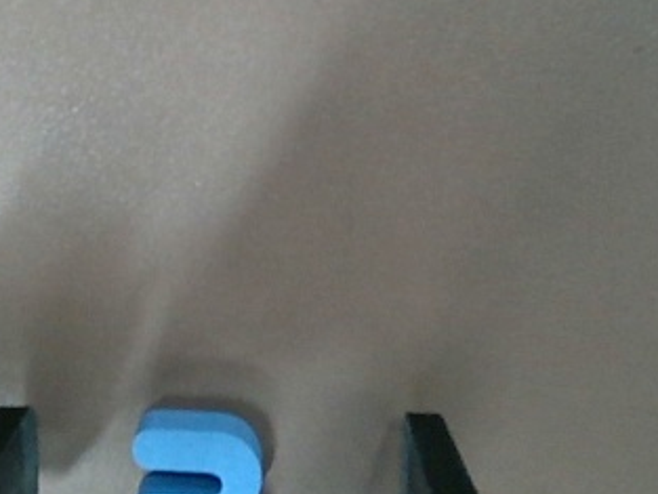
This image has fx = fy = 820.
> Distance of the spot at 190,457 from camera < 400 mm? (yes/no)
yes
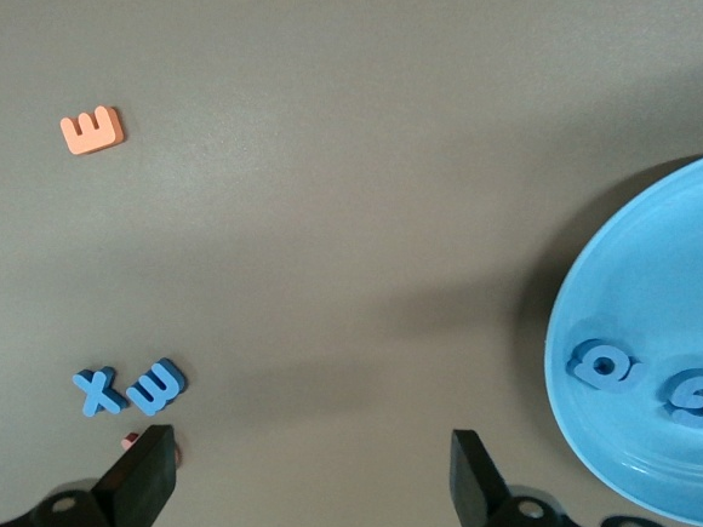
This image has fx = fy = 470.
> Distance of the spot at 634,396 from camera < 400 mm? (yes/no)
yes
